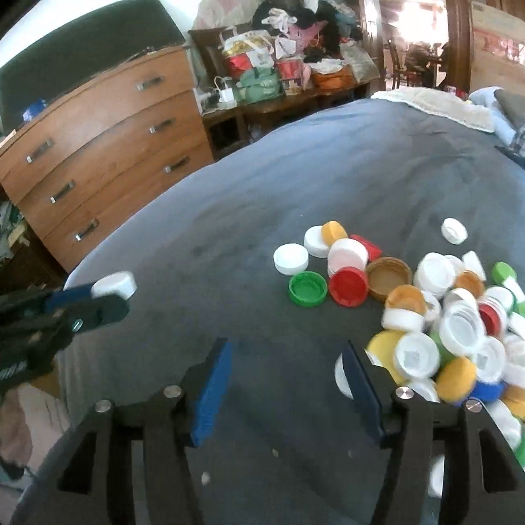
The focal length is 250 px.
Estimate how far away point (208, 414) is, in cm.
7.5
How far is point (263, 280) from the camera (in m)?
0.21
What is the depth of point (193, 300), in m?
0.20
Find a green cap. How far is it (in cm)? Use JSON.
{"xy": [308, 288], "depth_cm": 19.3}
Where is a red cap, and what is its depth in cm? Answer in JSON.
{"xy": [348, 286], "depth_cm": 17.9}
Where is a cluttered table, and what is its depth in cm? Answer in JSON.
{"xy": [290, 81], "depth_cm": 100.2}
